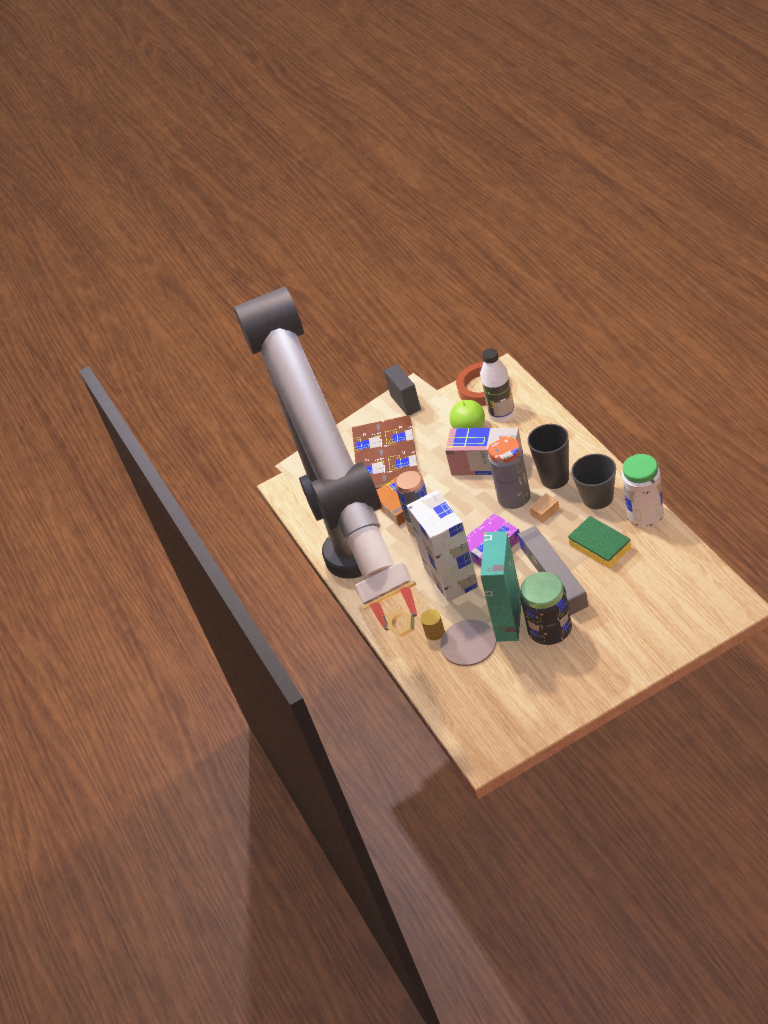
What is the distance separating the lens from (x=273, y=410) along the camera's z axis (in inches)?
162.19

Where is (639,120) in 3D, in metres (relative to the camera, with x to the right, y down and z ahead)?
(0.825, -1.264, 4.711)

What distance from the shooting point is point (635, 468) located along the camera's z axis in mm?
2570

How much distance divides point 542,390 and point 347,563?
0.58 meters

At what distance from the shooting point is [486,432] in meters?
2.80

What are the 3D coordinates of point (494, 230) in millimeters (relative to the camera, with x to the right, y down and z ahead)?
(339, -863, 4474)

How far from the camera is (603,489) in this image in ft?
8.70

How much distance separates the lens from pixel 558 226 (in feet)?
14.51

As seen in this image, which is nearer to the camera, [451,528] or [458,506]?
[451,528]

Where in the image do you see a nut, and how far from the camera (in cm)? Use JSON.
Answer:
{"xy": [394, 617], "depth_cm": 233.4}

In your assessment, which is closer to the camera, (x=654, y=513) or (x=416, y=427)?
(x=654, y=513)

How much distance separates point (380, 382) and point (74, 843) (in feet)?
5.08

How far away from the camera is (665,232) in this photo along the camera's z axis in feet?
14.10

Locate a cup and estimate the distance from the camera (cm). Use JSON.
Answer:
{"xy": [595, 479], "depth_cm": 272.5}

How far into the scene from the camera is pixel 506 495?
2714 mm

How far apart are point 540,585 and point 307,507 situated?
593 mm

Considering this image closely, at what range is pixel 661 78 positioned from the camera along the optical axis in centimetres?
484.9

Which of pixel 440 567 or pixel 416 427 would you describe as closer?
pixel 440 567

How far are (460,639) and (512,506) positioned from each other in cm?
31.2
